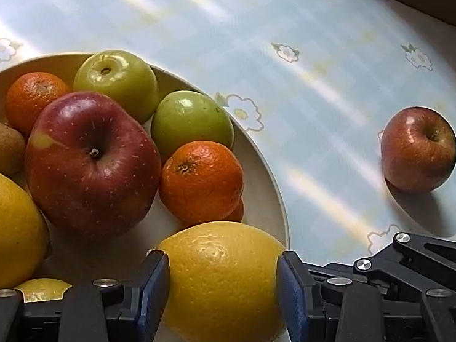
**Pushing the large yellow citrus fruit at <223, 266> in a straight line until it touches the apple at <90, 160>: which way does the large yellow citrus fruit at <223, 266> travel in the camera's view, left or right?
1: left
2: right**
1: left

**To reach the apple from the image centre, should the gripper move away from or towards the image's right edge?
1: towards
2: away from**
2: away from

